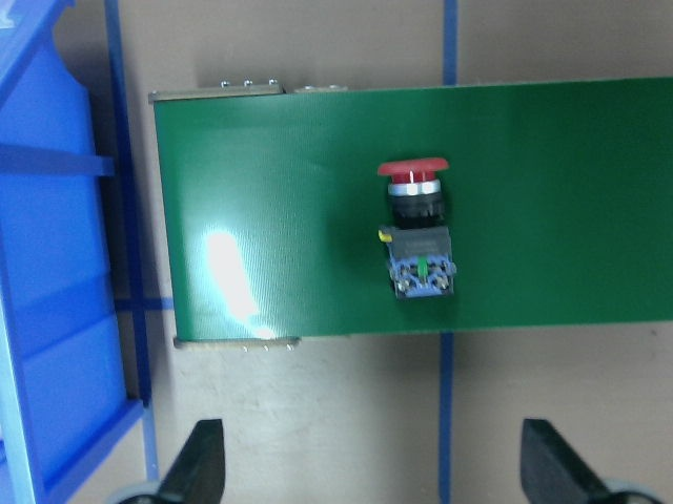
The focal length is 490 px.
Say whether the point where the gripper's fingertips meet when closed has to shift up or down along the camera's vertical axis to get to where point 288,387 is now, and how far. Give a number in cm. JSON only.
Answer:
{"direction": "down", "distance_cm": 4.9}

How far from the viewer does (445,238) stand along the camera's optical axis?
281 millimetres

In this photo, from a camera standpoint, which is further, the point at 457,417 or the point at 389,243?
the point at 457,417

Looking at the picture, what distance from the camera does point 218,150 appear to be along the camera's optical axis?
11.41 inches

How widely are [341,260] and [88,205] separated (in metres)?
0.184

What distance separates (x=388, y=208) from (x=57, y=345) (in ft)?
0.713

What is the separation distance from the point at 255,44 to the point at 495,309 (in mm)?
242

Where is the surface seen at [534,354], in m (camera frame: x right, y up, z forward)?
(0.152, -0.078, 0.379)

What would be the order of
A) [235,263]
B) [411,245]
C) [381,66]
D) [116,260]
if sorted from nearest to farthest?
[411,245] → [235,263] → [381,66] → [116,260]

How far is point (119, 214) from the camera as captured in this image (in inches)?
14.43

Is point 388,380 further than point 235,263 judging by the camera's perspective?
Yes

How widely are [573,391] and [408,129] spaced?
0.250 metres

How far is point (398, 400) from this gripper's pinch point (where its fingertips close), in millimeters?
236

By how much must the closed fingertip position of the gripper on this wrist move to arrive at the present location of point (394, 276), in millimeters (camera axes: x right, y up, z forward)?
(20, 44, 126)

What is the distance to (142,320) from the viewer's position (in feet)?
1.245

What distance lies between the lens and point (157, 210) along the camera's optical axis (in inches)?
14.39

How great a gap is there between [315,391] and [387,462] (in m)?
0.084

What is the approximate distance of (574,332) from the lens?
376 mm

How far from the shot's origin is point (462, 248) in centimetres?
29.8

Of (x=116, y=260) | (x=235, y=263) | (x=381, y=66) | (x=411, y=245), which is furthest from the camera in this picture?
(x=116, y=260)

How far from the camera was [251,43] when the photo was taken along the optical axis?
34.2 centimetres

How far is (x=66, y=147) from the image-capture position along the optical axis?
31.2 cm

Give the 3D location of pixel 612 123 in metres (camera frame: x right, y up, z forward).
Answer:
(0.160, 0.077, 0.285)

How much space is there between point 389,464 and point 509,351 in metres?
0.133

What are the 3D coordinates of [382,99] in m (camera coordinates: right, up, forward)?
(0.025, 0.090, 0.283)

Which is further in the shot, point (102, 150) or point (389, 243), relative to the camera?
point (102, 150)

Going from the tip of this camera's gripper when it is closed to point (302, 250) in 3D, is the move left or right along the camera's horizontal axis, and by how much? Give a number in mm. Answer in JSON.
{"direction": "left", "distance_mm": 35}
